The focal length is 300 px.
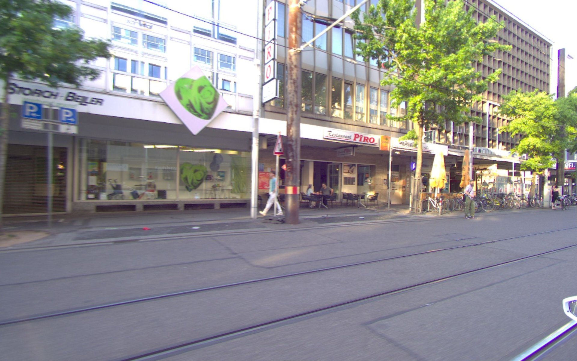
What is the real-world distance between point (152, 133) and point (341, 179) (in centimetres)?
1063

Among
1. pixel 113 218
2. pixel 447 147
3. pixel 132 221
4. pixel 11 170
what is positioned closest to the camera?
pixel 132 221

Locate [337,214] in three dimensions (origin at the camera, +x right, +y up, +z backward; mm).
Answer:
(2041, -1332, -12961)

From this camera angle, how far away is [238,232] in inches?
329

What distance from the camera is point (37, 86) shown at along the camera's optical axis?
843 centimetres

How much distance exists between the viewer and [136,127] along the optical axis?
12.2 metres

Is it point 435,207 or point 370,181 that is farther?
point 370,181

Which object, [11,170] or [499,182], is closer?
[11,170]

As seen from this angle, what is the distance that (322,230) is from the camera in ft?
29.8

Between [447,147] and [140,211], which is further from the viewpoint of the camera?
[447,147]

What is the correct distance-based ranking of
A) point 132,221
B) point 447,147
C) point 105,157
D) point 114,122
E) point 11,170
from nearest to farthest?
point 132,221, point 114,122, point 105,157, point 11,170, point 447,147

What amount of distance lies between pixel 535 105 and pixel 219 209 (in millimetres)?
22066

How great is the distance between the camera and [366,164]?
19.7 metres

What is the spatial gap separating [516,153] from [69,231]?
29.7m

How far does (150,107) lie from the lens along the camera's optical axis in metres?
9.97

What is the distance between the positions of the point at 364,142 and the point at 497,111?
15251 mm

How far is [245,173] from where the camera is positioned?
15586 mm

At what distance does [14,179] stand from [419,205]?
2120cm

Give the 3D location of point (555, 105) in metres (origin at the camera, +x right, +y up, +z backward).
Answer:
(17.57, 4.92, -19.66)

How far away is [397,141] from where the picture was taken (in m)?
16.4

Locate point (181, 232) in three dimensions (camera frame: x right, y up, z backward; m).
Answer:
(-2.96, -1.31, -8.01)

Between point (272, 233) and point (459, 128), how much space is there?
902 inches

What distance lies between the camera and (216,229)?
28.5 feet
